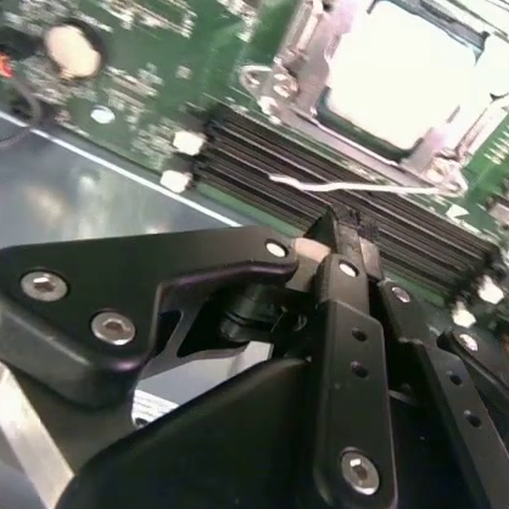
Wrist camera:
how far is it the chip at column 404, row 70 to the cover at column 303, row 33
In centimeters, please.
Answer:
3.8 cm
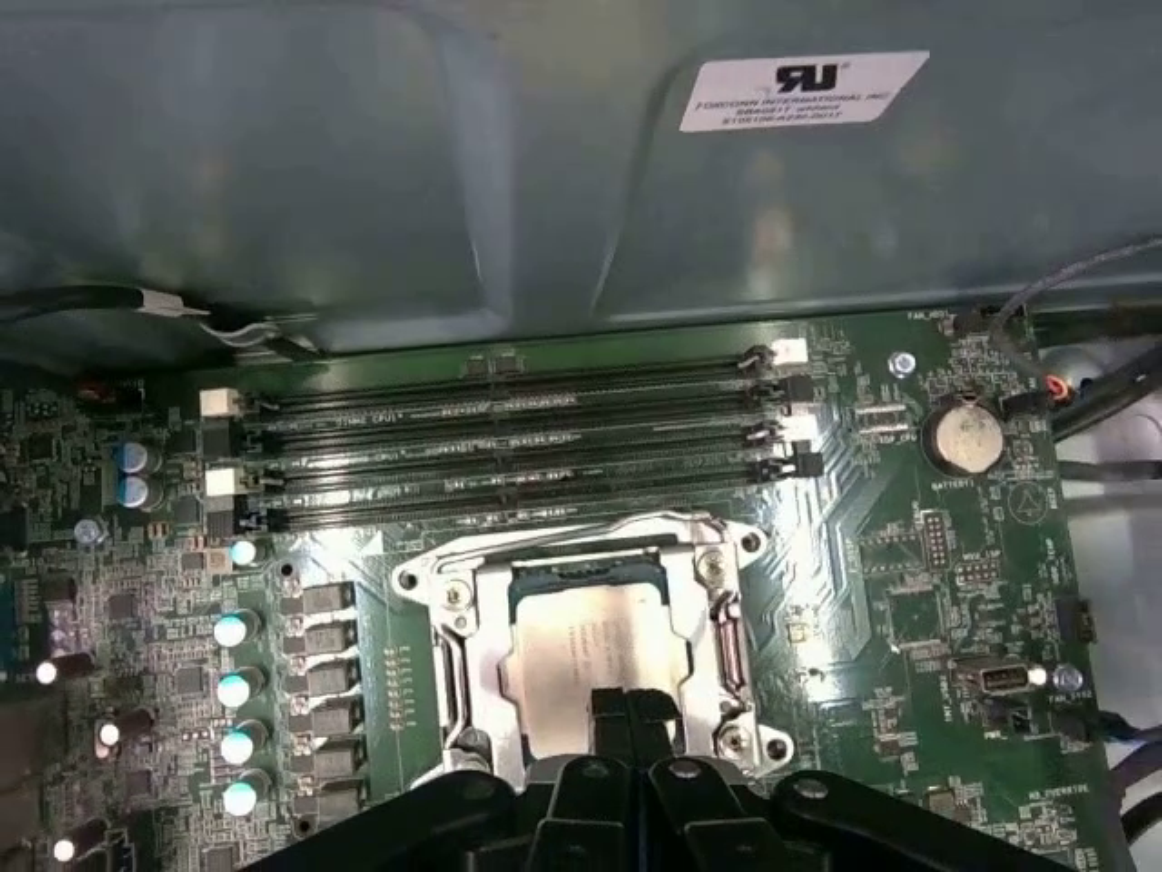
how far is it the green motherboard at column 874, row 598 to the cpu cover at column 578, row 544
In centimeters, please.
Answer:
8.5 cm
